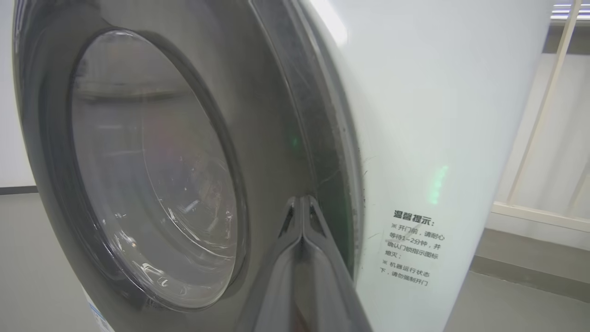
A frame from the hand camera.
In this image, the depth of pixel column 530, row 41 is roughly 0.094 meters.
